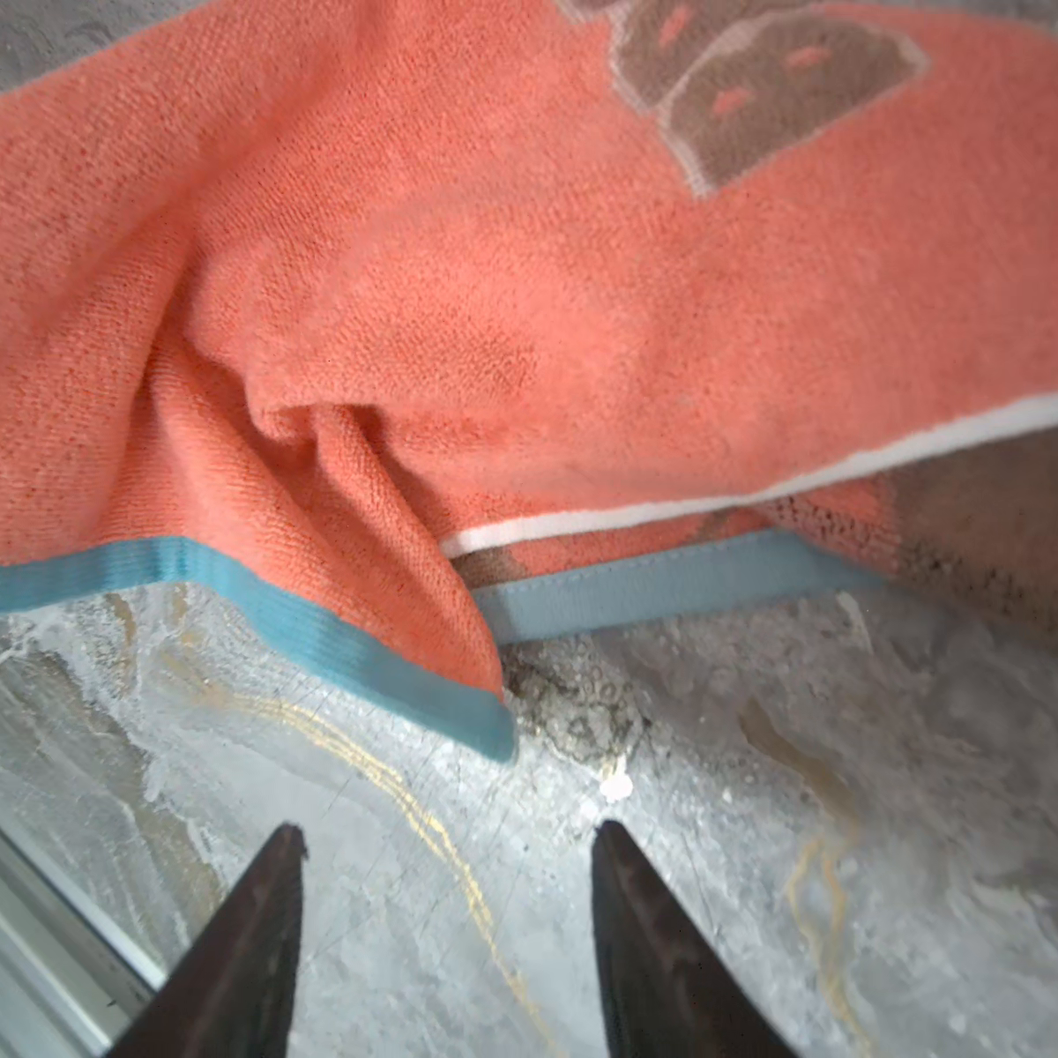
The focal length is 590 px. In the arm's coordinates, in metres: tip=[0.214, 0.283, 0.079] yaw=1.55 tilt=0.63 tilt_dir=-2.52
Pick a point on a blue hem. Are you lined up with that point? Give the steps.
Blue hem: pixel (337, 651)
Spot straight below the gripper: (542, 729)
Offset right in the image ≈ -0.036 m
Offset up in the image ≈ 0.023 m
Image right, in the arm's axes = (cos(yaw), sin(yaw)) = (cos(1.55), sin(1.55)) = (0.021, 1.000)
Image up, in the arm's axes = (-sin(yaw), cos(yaw)) = (-1.000, 0.021)
Move = offset right × image right + offset up × image up = -0.036 × (0.021, 1.000) + 0.023 × (-1.000, 0.021) = (-0.024, -0.036) m
Goal = tip + move = (0.214, 0.283) + (-0.024, -0.036) = (0.190, 0.247) m
Distance to move = √((-0.024)² + (-0.036)²) = 0.043 m
Lined up (within 0.02 m)? 0.043 ≥ 0.02, so no
